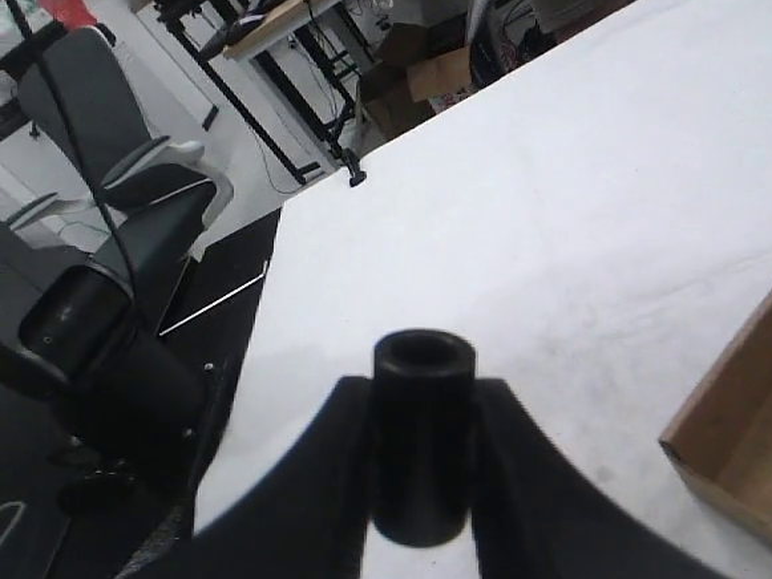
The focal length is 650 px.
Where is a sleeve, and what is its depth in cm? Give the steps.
Location: (423, 440)
Endpoints: (406, 545), (433, 329)
Span in pixels = √((433 − 406)² + (545 − 329)²) = 218 px
Real span ≈ 3.6 cm
Distance from the camera = focal length × real span ÷ span in pixels = 650 × 3.6 ÷ 218 = 10.7 cm
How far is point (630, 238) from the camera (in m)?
0.446
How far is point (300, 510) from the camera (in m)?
0.075
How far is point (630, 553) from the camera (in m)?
0.067
